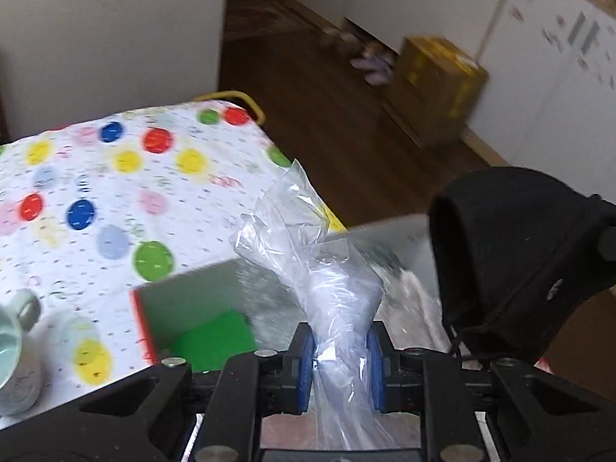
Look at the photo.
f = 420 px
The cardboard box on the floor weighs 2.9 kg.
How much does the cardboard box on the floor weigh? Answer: The cardboard box on the floor weighs 2.9 kg.
Could you tell me the width of the yellow-brown box seen at column 439, row 89? No need to be exact. Answer: Around 42cm across.
What's the range from the camera to the red-edged box seen at column 187, row 308? No need to be exact. Answer: That's 32cm.
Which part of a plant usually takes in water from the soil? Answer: The roots
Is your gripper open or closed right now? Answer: It is closed around some clear plastic.
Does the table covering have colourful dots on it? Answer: Yes, it is covered in colourful dots.
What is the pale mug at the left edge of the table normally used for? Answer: Holding drinks
